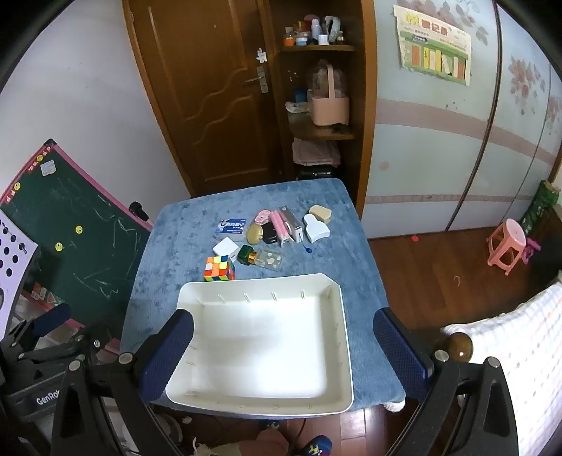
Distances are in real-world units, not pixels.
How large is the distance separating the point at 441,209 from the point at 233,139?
4.732 feet

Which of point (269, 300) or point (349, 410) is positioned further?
point (269, 300)

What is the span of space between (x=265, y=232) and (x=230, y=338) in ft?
0.862

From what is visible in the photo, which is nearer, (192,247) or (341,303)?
(341,303)

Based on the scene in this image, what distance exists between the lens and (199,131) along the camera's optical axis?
1.255m

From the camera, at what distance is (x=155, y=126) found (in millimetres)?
1103

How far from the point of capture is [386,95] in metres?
0.598

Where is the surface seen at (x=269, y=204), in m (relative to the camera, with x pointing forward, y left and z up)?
(0.621, 0.044, 0.127)

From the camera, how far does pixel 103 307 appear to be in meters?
0.490

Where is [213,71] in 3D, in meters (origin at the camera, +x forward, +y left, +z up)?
(0.923, 0.424, 1.061)

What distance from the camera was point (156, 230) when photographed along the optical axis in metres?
0.625

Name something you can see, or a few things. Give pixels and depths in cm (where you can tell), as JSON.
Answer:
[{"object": "green chalkboard easel", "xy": [70, 224]}, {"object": "pink-and-white case", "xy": [277, 222], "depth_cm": 53.3}, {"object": "white plastic tray", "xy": [342, 338], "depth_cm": 32.0}, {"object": "blue-covered table", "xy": [165, 238], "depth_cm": 59.6}, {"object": "green bottle", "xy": [246, 254], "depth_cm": 48.3}, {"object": "white box", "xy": [226, 248], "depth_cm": 50.6}]

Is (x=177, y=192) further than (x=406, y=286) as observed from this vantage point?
Yes

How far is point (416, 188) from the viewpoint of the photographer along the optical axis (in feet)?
3.137

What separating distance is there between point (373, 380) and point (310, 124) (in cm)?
100.6

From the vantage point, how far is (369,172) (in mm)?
876

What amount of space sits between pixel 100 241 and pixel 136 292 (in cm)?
26.4

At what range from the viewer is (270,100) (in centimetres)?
111.8
